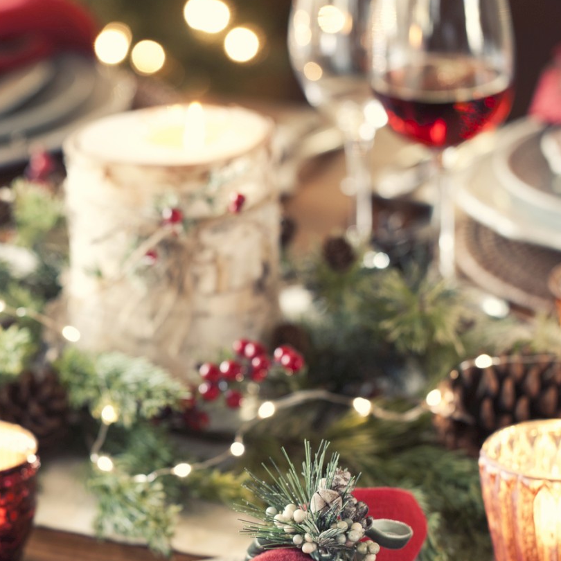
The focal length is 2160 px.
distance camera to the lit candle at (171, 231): 1.23 m
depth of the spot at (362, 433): 1.25 m
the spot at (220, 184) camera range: 1.23 m
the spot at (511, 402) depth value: 1.21 m
